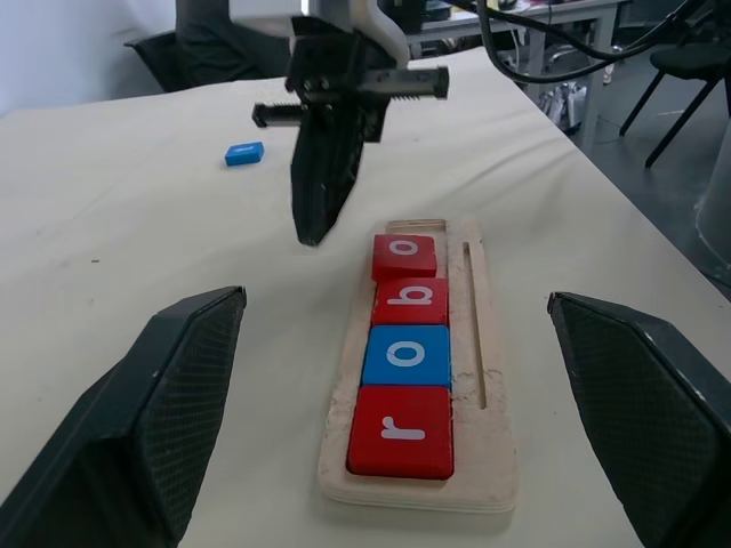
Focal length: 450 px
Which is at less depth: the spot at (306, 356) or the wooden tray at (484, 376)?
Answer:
The closer one is the wooden tray at (484, 376).
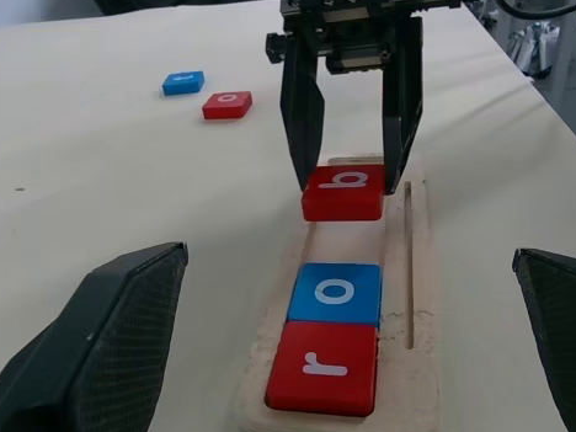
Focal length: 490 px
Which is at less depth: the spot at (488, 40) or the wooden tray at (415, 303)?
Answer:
The closer one is the wooden tray at (415, 303).
